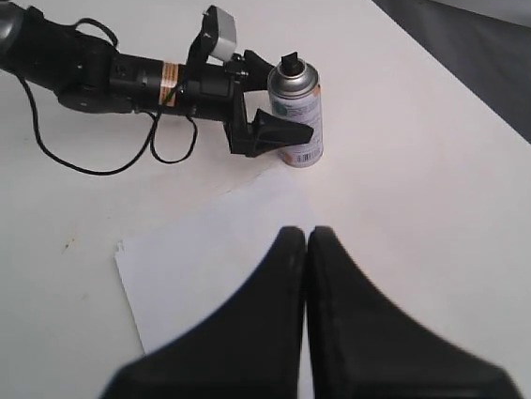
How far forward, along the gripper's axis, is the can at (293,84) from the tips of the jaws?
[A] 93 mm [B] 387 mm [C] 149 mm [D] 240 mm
B
